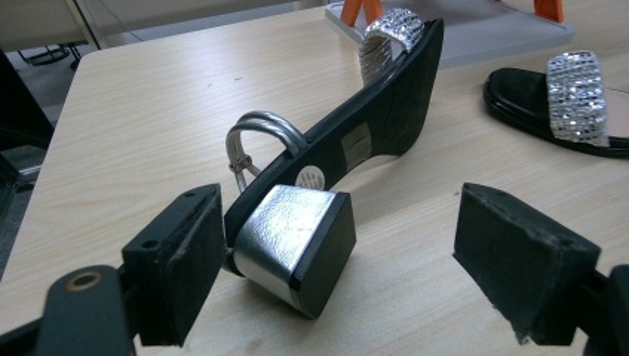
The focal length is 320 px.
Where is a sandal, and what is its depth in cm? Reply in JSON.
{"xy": [558, 106], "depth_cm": 23.9}
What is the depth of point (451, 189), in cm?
22.4
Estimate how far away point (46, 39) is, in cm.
114.7
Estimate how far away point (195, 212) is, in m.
0.081
